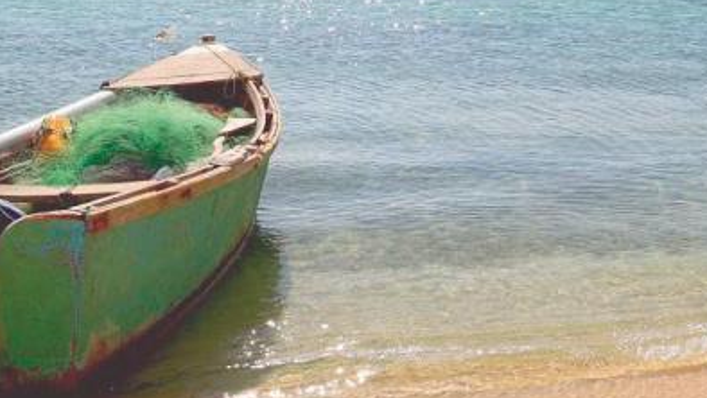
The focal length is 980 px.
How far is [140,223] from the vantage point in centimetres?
631

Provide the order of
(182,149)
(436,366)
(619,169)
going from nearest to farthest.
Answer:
(436,366), (182,149), (619,169)

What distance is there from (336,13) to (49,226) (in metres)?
28.9

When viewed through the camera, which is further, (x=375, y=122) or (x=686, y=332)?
(x=375, y=122)

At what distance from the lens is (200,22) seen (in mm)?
31155

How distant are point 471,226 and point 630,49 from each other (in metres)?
15.0

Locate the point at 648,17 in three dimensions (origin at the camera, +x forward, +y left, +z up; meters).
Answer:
(30.86, -9.37, 5.79)

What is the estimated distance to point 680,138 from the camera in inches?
541

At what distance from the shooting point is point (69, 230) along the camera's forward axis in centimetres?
560

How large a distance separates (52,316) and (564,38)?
2147 centimetres

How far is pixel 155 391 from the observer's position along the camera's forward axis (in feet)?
21.5

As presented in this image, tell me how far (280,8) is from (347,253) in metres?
28.2

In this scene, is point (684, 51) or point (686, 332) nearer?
point (686, 332)

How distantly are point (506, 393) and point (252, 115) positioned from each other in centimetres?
500

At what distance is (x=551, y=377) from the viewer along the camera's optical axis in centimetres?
667

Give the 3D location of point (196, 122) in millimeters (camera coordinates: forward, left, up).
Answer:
(9169, 1473, 718)

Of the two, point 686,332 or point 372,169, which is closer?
point 686,332

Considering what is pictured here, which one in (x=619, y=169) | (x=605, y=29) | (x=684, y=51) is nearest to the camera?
(x=619, y=169)

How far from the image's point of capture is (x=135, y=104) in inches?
380

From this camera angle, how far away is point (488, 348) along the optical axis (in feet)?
23.4

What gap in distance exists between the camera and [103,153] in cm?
846

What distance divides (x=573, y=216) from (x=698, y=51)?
14659mm

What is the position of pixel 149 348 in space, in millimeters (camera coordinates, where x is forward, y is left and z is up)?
(7014, 1452, -1066)
